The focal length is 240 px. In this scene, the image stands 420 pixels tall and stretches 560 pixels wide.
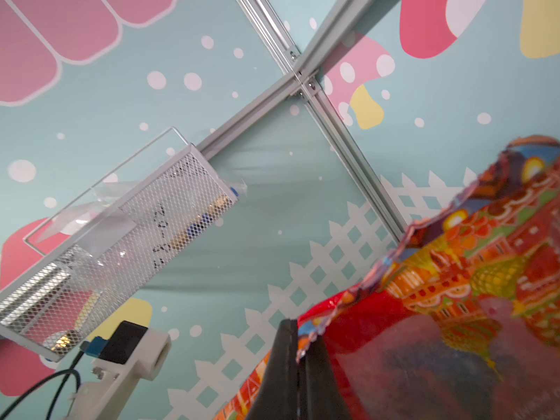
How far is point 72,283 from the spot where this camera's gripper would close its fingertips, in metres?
0.279

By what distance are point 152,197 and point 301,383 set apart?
25.9 centimetres

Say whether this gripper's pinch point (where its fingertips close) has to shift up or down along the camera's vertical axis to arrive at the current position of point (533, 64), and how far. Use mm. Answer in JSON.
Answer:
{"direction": "up", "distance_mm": 173}

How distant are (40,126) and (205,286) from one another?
1.142ft

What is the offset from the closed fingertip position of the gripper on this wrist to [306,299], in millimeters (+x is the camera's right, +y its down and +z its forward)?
(53, 134, 423)

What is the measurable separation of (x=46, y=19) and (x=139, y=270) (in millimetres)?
399

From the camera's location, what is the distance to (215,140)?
1.387 ft

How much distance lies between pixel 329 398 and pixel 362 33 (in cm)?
39.1

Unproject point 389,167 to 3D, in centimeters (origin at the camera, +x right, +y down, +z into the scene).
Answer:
(22.0, -8.1, 45.4)

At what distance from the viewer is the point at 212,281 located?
0.462m

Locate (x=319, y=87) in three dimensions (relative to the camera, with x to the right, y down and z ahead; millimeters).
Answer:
(80, -227, 457)

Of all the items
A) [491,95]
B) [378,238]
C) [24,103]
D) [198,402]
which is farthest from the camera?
[378,238]

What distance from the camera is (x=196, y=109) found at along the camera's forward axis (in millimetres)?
438

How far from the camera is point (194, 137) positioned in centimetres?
44.0

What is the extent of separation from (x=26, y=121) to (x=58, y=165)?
0.229ft

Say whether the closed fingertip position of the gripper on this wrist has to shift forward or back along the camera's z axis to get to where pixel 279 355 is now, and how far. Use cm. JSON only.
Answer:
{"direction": "back", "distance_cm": 2.0}

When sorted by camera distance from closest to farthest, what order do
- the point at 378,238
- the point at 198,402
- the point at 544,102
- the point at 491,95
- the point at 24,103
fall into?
the point at 544,102, the point at 491,95, the point at 24,103, the point at 198,402, the point at 378,238

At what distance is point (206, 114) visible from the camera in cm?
44.3

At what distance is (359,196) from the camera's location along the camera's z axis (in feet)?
1.769

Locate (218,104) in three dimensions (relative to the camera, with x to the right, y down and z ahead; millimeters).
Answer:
(-113, -185, 448)

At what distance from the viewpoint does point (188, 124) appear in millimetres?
437

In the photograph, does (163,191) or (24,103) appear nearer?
(163,191)

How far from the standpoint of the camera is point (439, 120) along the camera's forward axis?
30.4cm

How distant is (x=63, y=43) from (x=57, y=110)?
0.319ft

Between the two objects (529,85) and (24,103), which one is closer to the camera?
(529,85)

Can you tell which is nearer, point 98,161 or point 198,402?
point 98,161

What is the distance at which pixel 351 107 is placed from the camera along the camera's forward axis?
432 millimetres
